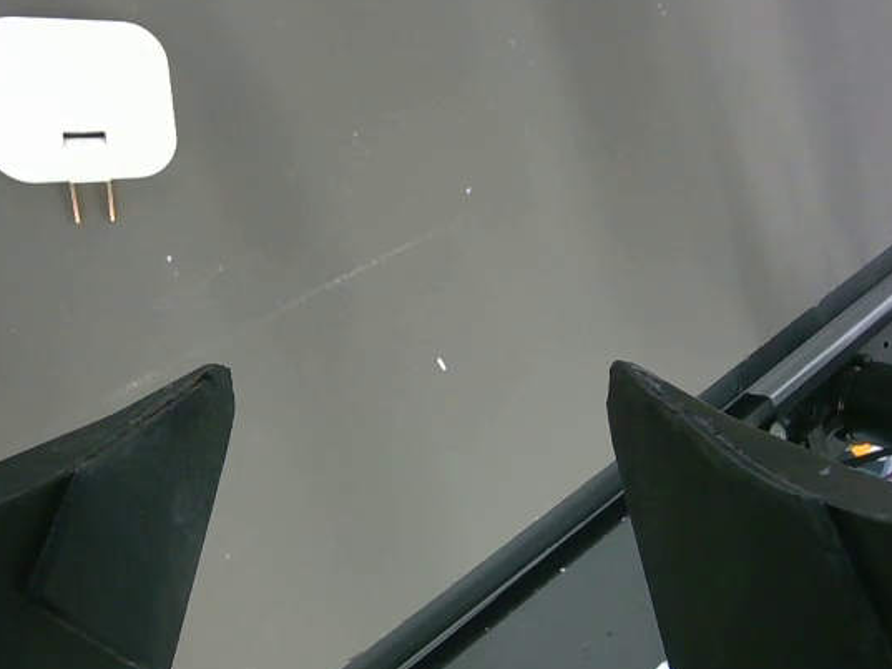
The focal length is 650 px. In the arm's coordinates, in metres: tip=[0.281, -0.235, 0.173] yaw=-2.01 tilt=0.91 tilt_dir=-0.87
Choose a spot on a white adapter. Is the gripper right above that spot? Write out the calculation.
White adapter: pixel (70, 92)
Going straight down, the gripper lands at: (256, 317)
Gap right in the picture: about -0.071 m
Gap up in the picture: about 0.087 m
Picture right, in the arm's axes = (cos(yaw), sin(yaw)) = (cos(-2.01), sin(-2.01)) = (-0.425, -0.905)
Picture up, in the arm's axes = (-sin(yaw), cos(yaw)) = (0.905, -0.425)
Move = gap right * picture right + gap up * picture up = -0.071 * (-0.425, -0.905) + 0.087 * (0.905, -0.425) = (0.109, 0.027) m
Goal = tip + move = (0.281, -0.235) + (0.109, 0.027) = (0.390, -0.208) m
Distance to move = sqrt(0.109^2 + 0.027^2) = 0.112 m
Lined up (within 0.02 m)? 0.112 >= 0.02, so no
